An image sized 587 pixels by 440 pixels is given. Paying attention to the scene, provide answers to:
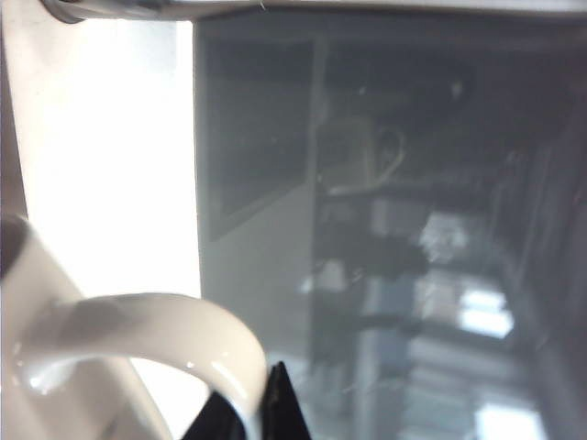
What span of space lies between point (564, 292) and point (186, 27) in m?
0.350

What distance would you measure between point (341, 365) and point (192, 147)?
0.241m

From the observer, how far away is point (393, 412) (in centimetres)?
39.5

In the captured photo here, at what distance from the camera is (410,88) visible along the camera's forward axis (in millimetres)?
296

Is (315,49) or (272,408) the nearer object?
(272,408)

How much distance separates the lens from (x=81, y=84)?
0.982 ft

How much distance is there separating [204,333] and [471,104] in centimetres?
26.6

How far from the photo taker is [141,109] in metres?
0.345

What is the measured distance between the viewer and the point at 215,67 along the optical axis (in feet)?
1.089

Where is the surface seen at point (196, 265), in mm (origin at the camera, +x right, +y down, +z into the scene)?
(-96, 44, 391)

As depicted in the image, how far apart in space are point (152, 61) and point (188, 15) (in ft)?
0.295

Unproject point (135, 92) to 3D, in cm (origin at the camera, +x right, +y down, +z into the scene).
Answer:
(-13.3, -10.3, 34.1)

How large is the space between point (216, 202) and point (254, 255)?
0.194 feet

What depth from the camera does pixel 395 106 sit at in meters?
0.302

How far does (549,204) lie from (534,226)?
0.74 inches

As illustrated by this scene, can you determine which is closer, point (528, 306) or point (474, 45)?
point (474, 45)

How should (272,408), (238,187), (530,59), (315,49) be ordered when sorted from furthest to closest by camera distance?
1. (238,187)
2. (315,49)
3. (530,59)
4. (272,408)

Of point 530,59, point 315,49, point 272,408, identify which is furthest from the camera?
point 315,49

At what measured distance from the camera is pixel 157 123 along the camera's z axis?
0.344 m

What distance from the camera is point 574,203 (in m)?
0.291

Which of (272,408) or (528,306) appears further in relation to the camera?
(528,306)

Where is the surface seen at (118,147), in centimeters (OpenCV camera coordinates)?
(-14.8, -5.9, 34.4)

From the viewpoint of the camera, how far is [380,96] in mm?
303
